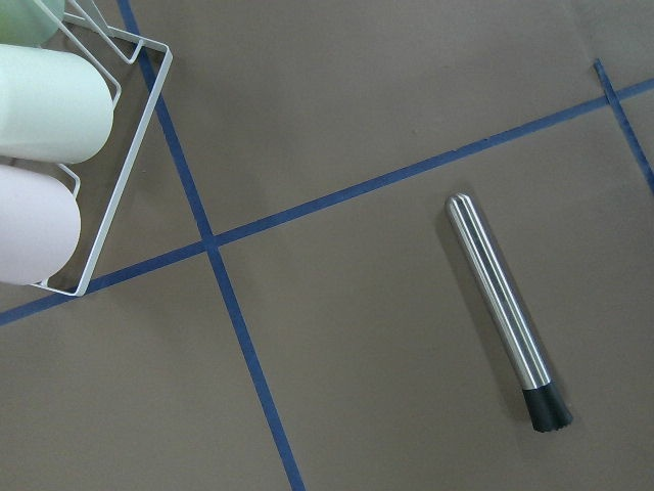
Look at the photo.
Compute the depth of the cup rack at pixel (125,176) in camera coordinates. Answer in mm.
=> 406 mm
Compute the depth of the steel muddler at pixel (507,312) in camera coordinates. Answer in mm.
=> 406 mm
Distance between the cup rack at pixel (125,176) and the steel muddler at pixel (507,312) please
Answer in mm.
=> 347 mm
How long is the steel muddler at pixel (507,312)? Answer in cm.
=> 21.4 cm
